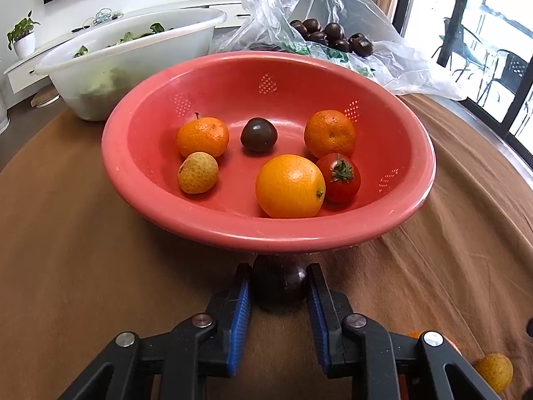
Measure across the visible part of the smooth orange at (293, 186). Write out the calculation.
Physical size ≈ 3.7 cm
Endpoints: (255, 186), (324, 186)
Size in the image = 324 - 255 = 69 px
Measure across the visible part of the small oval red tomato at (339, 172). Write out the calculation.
Physical size ≈ 3.1 cm
Endpoints: (334, 153), (347, 202)
Size in the image = √((347 - 334)² + (202 - 153)²) = 51 px
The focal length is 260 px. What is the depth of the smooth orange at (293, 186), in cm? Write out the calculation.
Distance from the camera = focal length × physical size / size in the image = 260 × 3.7 / 69 = 13.9 cm
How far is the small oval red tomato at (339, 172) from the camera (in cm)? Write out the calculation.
Distance from the camera = focal length × physical size / size in the image = 260 × 3.1 / 51 = 15.8 cm
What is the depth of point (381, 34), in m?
0.28
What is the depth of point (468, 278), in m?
0.14
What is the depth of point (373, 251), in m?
0.15
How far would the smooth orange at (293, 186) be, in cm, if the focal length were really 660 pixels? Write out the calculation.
Distance from the camera = focal length × physical size / size in the image = 660 × 3.7 / 69 = 35.4 cm
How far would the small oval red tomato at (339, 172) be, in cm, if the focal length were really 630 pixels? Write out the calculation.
Distance from the camera = focal length × physical size / size in the image = 630 × 3.1 / 51 = 38.3 cm
